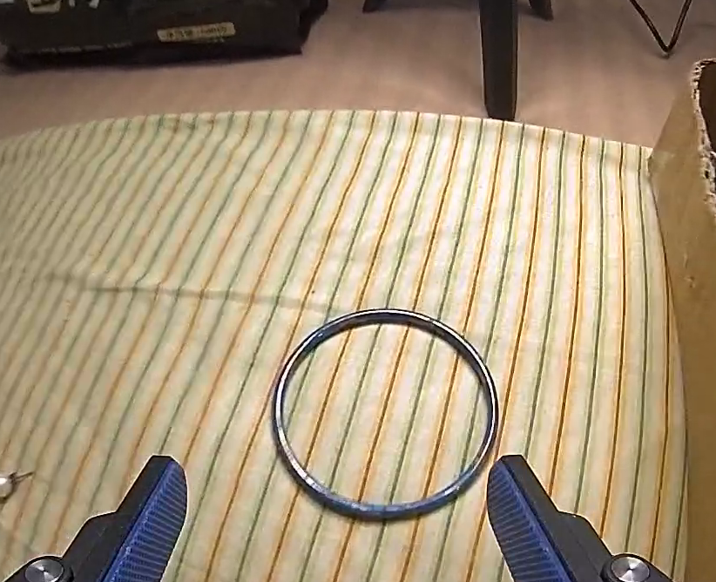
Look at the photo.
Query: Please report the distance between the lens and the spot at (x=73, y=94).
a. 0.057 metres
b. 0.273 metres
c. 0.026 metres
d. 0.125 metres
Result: b
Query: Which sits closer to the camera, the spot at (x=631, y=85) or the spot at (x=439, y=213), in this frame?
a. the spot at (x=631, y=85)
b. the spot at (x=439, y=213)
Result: b
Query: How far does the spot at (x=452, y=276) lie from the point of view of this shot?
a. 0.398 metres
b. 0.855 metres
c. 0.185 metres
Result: c
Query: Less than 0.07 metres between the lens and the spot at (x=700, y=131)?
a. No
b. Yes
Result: a
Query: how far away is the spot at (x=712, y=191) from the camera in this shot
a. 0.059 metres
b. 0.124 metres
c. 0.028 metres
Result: b
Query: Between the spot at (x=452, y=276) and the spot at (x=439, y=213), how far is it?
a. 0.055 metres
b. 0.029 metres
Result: b
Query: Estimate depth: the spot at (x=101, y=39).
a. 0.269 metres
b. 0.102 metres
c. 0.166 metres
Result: a
